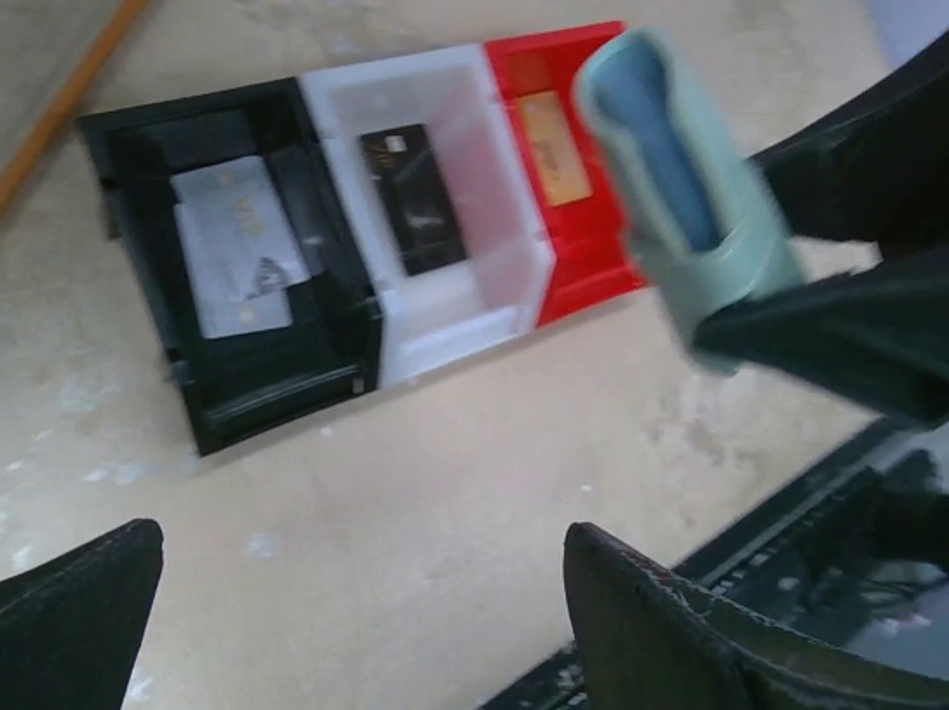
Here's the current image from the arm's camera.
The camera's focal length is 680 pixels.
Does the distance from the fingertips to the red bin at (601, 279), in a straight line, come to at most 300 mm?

No.

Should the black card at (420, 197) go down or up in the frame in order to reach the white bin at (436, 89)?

Up.

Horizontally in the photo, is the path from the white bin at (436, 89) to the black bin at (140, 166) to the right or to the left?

Left.

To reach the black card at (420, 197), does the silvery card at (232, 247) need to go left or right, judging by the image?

Right.

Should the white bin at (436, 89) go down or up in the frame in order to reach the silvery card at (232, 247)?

Down.

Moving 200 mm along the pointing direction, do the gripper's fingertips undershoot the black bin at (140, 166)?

Yes.

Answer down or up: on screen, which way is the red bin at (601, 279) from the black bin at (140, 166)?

Down.

